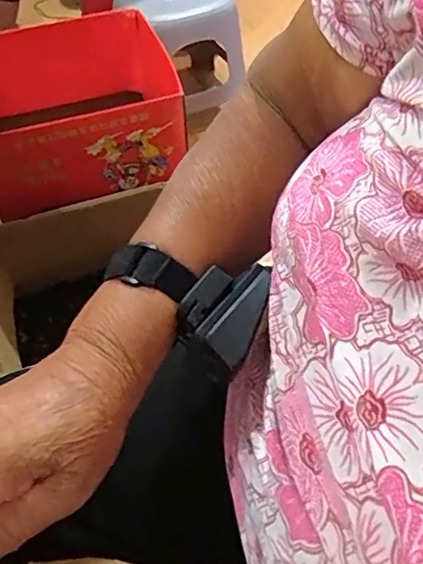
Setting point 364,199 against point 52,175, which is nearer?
point 364,199

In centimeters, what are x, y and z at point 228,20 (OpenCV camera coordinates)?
(4.1, -63.4, 129.2)

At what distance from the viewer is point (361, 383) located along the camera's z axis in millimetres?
204

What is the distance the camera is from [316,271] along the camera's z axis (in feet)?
0.748

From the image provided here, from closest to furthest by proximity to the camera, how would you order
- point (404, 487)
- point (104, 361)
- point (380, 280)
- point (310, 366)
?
point (404, 487) → point (380, 280) → point (310, 366) → point (104, 361)

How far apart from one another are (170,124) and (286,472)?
0.741 metres

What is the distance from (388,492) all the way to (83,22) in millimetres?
1101

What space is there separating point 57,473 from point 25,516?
2.3 centimetres

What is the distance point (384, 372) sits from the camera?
20.1 centimetres

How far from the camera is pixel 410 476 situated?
18.9cm

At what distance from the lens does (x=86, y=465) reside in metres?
0.258

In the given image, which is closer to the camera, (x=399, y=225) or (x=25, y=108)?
(x=399, y=225)

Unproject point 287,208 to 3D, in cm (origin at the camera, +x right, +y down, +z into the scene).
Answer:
(3.5, -3.5, 26.0)

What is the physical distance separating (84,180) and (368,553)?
0.824 m

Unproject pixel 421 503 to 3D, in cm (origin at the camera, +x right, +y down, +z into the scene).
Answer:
(6.5, 6.8, 18.6)

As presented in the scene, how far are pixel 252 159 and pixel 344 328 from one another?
0.477 feet

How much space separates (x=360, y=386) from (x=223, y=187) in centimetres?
15.6

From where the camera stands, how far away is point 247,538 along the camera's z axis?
335mm

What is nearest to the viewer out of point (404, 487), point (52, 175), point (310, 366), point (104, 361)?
point (404, 487)

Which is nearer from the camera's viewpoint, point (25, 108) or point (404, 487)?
point (404, 487)

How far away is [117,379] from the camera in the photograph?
0.281 m

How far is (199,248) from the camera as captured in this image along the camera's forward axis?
32.2 cm

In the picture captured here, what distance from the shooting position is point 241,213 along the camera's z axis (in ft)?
1.071
